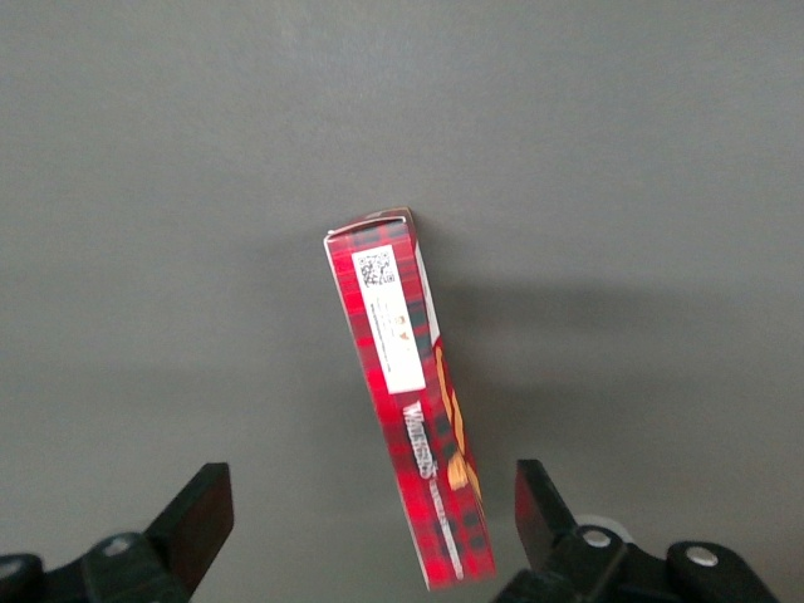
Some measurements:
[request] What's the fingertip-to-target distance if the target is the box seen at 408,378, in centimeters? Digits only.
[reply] 7.6
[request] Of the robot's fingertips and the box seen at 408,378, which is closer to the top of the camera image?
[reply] the box seen at 408,378
